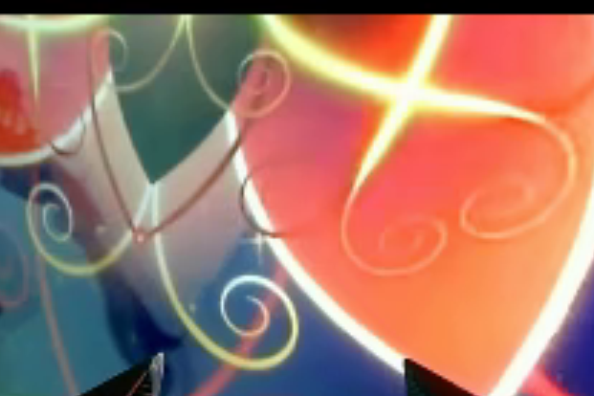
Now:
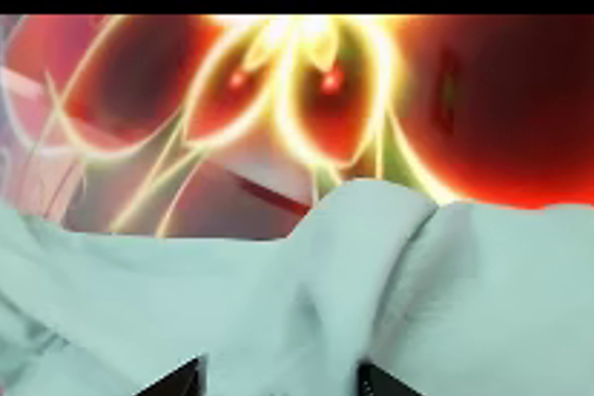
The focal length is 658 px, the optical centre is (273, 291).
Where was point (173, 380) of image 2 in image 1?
on the gripper
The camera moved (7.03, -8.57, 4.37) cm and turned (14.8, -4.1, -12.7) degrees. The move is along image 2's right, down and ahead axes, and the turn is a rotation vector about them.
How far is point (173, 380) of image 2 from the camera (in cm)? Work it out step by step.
In image 1: it moves with the camera, so can't triangulate
Depth ≈ 18.1 cm
